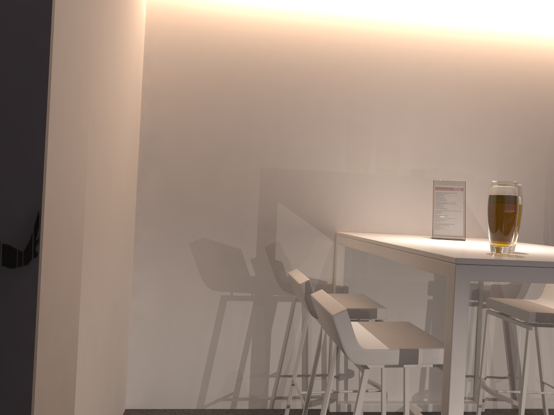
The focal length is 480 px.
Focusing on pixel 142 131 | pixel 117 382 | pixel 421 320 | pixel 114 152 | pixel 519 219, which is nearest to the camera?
pixel 519 219

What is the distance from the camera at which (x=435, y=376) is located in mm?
3029

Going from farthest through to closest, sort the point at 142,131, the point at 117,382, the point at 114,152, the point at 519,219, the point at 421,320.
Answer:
the point at 421,320
the point at 142,131
the point at 117,382
the point at 114,152
the point at 519,219

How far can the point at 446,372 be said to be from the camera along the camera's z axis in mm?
1482

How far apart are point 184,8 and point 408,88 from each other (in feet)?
4.73

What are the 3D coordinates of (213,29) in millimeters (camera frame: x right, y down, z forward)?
(-378, -1058, 2855)

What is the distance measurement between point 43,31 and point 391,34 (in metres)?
2.23

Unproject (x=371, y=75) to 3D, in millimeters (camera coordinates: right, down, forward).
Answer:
(588, -816, 2973)

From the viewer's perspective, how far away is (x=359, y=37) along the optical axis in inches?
117

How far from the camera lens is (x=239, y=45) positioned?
2.87 m

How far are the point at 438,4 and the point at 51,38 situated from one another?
8.19 feet

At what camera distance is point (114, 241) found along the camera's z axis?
2278mm

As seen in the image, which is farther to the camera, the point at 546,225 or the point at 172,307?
the point at 546,225

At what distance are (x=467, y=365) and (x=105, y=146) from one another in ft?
8.30

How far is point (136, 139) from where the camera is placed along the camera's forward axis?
270cm

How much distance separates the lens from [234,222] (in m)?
2.87

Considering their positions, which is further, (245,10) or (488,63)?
(488,63)

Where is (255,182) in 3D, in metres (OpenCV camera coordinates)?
(-0.13, -0.15, 2.89)

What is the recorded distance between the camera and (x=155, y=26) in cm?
282

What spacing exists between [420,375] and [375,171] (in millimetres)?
1312

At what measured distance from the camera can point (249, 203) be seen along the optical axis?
2.88m

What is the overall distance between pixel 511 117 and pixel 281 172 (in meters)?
1.54
